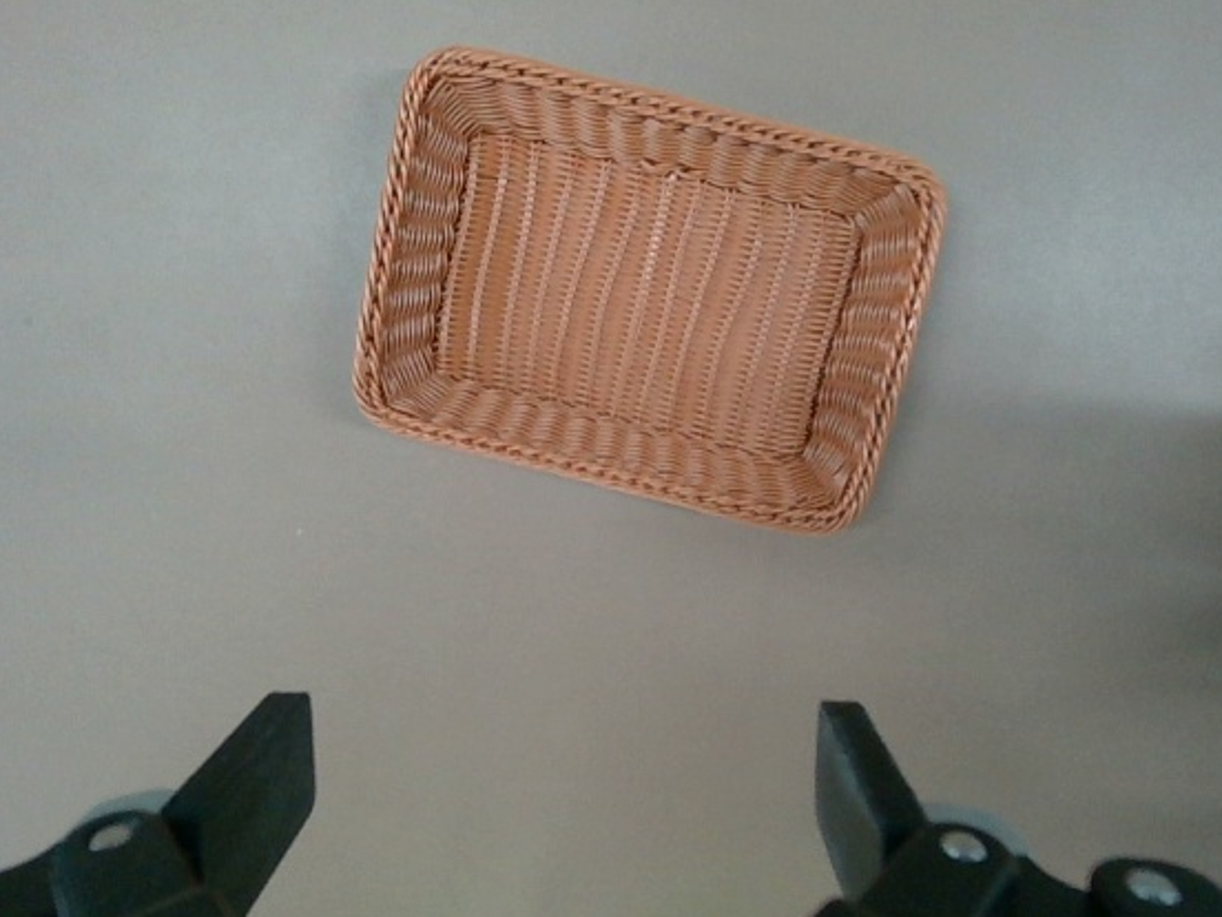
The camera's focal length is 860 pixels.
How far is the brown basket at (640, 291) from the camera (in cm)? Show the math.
True span ≈ 34.4 cm
Edges: (379, 224), (907, 359)
Apparent span = sqrt((907 - 379)^2 + (359 - 224)^2) = 545 px
Depth = focal length * true span / apparent span = 860 * 34.4 / 545 = 54.3 cm
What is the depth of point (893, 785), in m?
0.12
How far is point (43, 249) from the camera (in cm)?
60.8
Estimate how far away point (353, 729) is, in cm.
65.7
